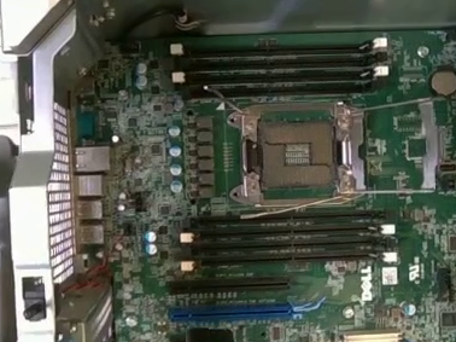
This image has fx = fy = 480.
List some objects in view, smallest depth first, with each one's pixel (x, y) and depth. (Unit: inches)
white plastic part: [379, 70]; 13.3 in
blue plastic part: [86, 120]; 13.8 in
blue plastic part: [275, 311]; 13.9 in

